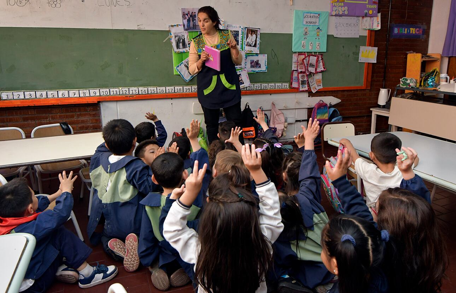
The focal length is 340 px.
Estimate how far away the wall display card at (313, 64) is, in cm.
511.3
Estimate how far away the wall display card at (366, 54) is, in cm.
542.2
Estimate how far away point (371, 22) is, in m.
5.293
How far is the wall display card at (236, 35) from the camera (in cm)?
460.9
